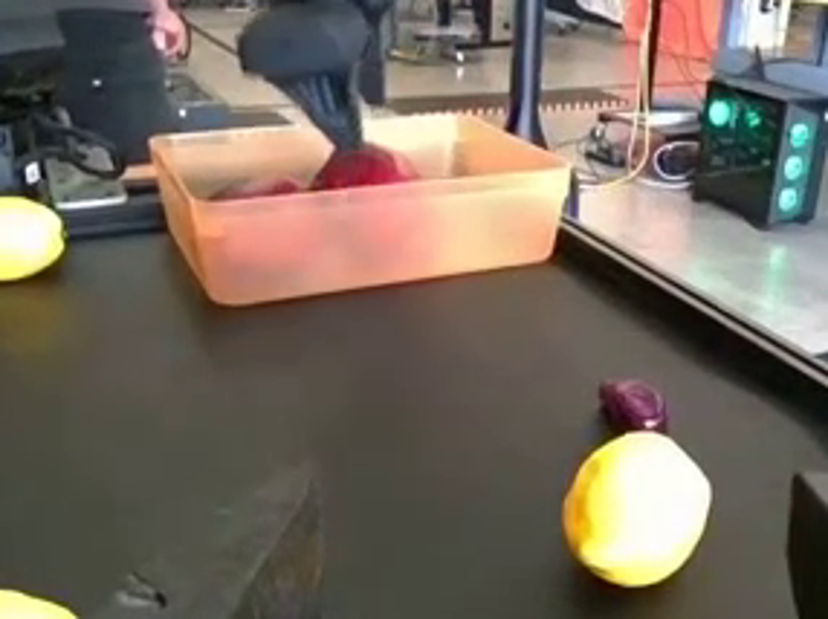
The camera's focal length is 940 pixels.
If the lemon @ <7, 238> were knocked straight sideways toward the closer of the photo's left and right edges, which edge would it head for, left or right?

Left.

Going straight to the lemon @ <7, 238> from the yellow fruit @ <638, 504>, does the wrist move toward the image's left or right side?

Left.

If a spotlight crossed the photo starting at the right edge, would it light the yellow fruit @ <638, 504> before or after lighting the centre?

Before.

